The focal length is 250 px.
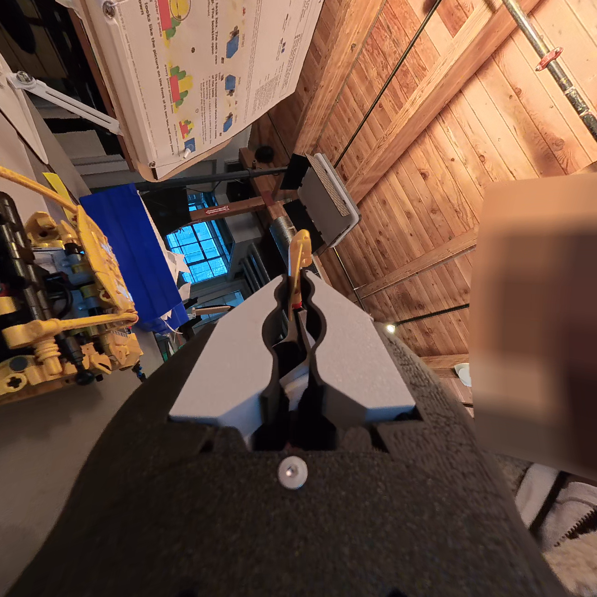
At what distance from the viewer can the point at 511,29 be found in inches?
69.10

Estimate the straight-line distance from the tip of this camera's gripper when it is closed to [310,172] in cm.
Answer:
86.4

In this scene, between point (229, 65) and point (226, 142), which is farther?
point (226, 142)

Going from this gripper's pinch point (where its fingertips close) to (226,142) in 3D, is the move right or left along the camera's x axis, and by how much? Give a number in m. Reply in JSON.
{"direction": "left", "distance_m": 0.155}

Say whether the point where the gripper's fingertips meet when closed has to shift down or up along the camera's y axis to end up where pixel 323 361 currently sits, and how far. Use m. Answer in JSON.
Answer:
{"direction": "down", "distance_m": 0.034}

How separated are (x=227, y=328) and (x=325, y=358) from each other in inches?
1.48

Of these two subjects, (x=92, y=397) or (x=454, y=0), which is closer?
(x=92, y=397)

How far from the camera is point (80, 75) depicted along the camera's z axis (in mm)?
1445

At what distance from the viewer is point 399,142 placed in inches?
100.37

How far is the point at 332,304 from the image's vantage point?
0.106m

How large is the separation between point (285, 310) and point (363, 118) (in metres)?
3.575

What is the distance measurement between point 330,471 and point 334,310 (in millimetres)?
61

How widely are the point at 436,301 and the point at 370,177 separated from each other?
1709 millimetres

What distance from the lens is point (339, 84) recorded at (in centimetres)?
309.7

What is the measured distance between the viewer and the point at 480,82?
6.665ft

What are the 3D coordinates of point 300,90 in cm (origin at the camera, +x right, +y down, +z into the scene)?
(2.6, -316.0, 381.3)

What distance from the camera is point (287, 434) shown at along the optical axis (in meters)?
0.176

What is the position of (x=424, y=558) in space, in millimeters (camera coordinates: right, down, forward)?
(20, 41, 40)

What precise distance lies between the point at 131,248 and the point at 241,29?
406mm

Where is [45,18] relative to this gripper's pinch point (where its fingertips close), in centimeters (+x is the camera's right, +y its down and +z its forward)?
(-156.5, -172.0, 139.9)

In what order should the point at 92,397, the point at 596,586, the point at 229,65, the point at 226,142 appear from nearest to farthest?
the point at 596,586 < the point at 92,397 < the point at 229,65 < the point at 226,142

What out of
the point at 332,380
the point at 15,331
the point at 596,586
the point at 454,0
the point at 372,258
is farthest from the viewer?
the point at 372,258

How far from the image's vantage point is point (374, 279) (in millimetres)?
3863

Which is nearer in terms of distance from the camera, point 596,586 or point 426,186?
point 596,586

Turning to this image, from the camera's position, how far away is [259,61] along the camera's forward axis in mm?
451

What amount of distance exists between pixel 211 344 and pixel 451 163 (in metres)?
3.068

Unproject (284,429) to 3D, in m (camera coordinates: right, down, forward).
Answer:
(-0.010, 0.089, 0.170)
